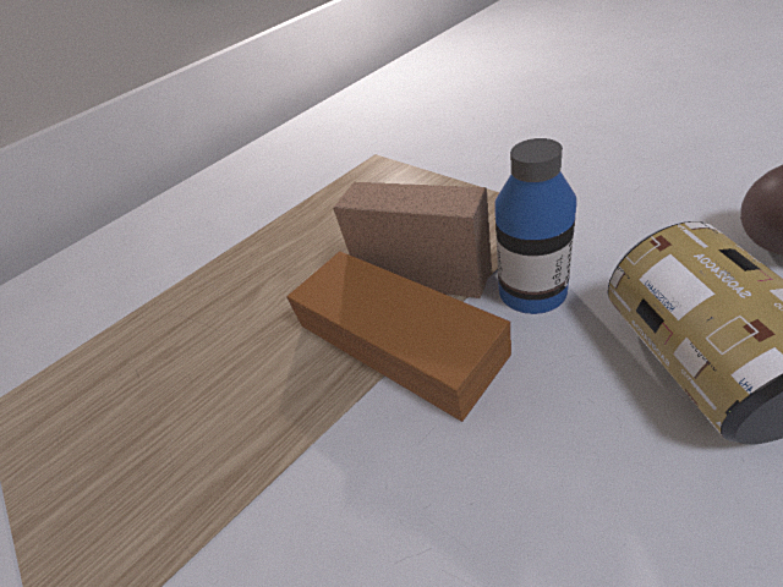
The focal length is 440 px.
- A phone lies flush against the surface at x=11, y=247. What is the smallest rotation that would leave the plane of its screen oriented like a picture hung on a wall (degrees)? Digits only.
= 0
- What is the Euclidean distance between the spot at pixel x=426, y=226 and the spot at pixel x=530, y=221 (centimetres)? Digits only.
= 7.5
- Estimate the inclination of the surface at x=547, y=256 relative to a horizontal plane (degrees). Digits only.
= 90
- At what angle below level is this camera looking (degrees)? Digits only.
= 43
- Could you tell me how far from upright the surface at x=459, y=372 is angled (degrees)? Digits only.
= 89
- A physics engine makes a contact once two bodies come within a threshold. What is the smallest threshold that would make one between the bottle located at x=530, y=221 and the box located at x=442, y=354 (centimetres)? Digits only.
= 4.0
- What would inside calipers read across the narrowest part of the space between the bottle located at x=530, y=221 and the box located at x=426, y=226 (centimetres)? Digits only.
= 1.0
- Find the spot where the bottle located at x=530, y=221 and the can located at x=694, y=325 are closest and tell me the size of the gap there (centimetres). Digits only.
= 3.0
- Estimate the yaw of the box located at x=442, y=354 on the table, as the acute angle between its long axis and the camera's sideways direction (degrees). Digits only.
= 40
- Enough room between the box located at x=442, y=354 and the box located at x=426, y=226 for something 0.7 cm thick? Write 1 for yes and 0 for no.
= 0
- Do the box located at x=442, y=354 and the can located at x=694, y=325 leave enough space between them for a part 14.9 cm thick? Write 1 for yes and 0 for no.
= 0
